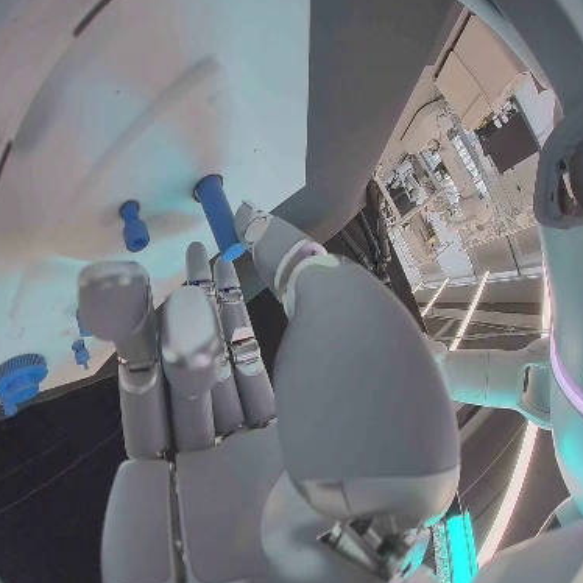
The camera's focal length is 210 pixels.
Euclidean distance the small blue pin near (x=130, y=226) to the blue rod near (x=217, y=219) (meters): 0.049
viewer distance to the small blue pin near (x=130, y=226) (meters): 0.086
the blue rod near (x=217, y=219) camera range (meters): 0.114
